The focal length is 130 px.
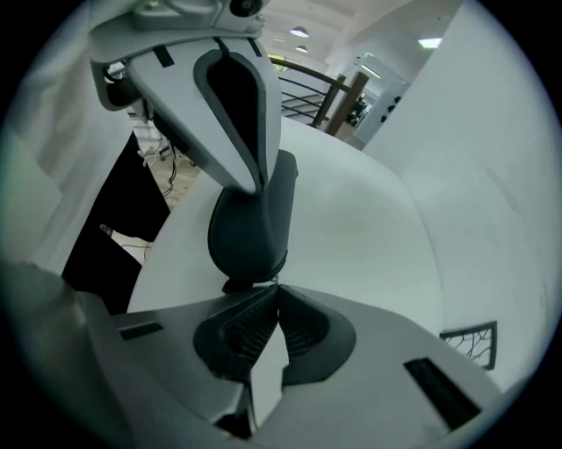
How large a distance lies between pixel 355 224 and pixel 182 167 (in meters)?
1.514

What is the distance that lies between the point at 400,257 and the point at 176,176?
1.553 meters

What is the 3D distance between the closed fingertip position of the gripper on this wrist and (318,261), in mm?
75

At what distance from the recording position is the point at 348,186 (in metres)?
0.262

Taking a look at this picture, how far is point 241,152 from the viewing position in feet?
0.224

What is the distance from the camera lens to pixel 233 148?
64mm

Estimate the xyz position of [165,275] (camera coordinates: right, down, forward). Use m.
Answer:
(-0.111, 0.054, 0.099)

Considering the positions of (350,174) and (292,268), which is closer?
(292,268)

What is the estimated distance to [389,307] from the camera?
0.474 feet

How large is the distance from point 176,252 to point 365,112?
554.8 cm

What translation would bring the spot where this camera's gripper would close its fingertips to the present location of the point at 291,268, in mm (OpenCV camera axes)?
(19, 2, 37)

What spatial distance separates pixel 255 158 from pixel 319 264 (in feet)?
0.452

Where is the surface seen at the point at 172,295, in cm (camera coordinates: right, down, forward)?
(-10.0, 7.0, 9.3)

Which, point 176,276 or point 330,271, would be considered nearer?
point 176,276

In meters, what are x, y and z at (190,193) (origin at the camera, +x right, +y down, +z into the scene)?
(-0.113, -0.034, 0.148)

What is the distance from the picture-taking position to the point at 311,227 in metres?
0.181

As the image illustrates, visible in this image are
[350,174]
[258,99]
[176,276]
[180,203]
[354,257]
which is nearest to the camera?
[258,99]

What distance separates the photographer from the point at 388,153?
0.524 meters

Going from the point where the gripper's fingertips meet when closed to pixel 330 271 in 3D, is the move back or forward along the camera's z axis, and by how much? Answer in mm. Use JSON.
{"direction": "forward", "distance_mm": 48}

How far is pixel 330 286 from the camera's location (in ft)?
0.474

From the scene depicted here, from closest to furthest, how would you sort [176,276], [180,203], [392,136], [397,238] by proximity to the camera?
[176,276]
[180,203]
[397,238]
[392,136]

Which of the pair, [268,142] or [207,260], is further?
[207,260]

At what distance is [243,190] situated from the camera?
0.271 ft

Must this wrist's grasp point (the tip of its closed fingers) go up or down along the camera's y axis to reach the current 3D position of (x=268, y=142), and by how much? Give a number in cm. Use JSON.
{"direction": "up", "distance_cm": 10.4}

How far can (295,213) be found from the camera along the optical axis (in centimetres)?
18.6

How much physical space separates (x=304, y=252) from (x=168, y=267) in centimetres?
15.1

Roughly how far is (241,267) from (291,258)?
0.072 meters
